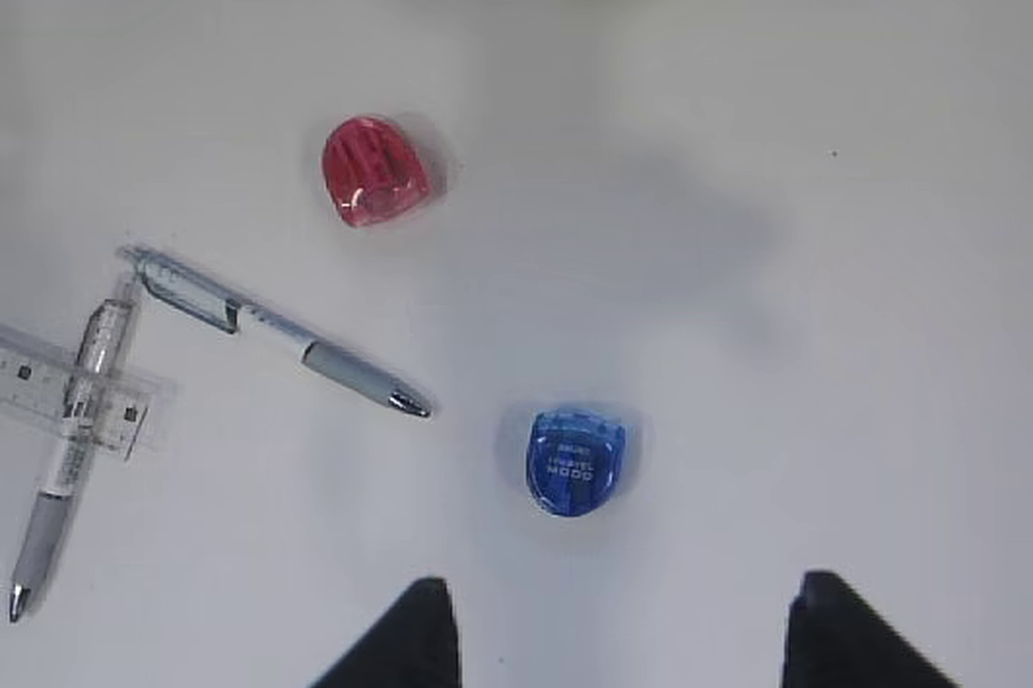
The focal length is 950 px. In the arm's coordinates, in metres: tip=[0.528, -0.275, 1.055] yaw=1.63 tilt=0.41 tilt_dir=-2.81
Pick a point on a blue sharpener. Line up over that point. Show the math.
Blue sharpener: pixel (577, 461)
Spot straight below the gripper: (679, 446)
Offset right in the picture ≈ -0.039 m
Offset up in the picture ≈ -0.005 m
Picture right, in the arm's axes = (cos(yaw), sin(yaw)) = (cos(1.63), sin(1.63)) = (-0.059, 0.998)
Picture up, in the arm's axes = (-sin(yaw), cos(yaw)) = (-0.998, -0.059)
Move = offset right * picture right + offset up * picture up = -0.039 * (-0.059, 0.998) + (-0.005) * (-0.998, -0.059) = (0.007, -0.039) m
Target = tip + move = (0.528, -0.275) + (0.007, -0.039) = (0.535, -0.314) m
Length of the move = sqrt(0.007^2 + (-0.039)^2) = 0.040 m
Lined up before the move (within 0.02 m)? 0.040 >= 0.02, so no
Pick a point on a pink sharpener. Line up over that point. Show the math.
Pink sharpener: pixel (371, 168)
Spot straight below the gripper: (679, 446)
Offset right in the picture ≈ -0.125 m
Offset up in the picture ≈ 0.113 m
Picture right, in the arm's axes = (cos(yaw), sin(yaw)) = (cos(1.63), sin(1.63)) = (-0.059, 0.998)
Picture up, in the arm's axes = (-sin(yaw), cos(yaw)) = (-0.998, -0.059)
Move = offset right * picture right + offset up * picture up = -0.125 * (-0.059, 0.998) + 0.113 * (-0.998, -0.059) = (-0.105, -0.131) m
Target = tip + move = (0.528, -0.275) + (-0.105, -0.131) = (0.423, -0.406) m
Length of the move = sqrt((-0.105)^2 + (-0.131)^2) = 0.168 m
Lined up before the move (within 0.02 m)? 0.168 >= 0.02, so no
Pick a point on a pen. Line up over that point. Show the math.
Pen: pixel (274, 331)
Spot straight below the gripper: (679, 446)
Offset right in the picture ≈ -0.167 m
Offset up in the picture ≈ 0.047 m
Picture right, in the arm's axes = (cos(yaw), sin(yaw)) = (cos(1.63), sin(1.63)) = (-0.059, 0.998)
Picture up, in the arm's axes = (-sin(yaw), cos(yaw)) = (-0.998, -0.059)
Move = offset right * picture right + offset up * picture up = -0.167 * (-0.059, 0.998) + 0.047 * (-0.998, -0.059) = (-0.037, -0.169) m
Target = tip + move = (0.528, -0.275) + (-0.037, -0.169) = (0.491, -0.444) m
Length of the move = sqrt((-0.037)^2 + (-0.169)^2) = 0.173 m
Lined up before the move (within 0.02 m)? 0.173 >= 0.02, so no
